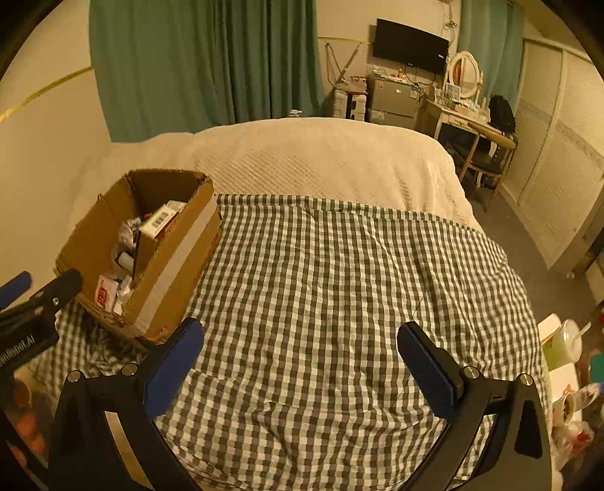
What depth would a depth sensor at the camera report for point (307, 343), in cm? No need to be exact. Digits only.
29
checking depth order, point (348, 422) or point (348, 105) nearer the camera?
point (348, 422)
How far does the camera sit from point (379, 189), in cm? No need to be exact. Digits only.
48
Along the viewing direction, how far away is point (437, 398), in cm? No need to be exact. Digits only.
6
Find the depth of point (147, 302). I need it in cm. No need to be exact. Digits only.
22
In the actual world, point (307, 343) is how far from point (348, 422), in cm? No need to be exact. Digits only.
12
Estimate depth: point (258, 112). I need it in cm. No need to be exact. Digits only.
203
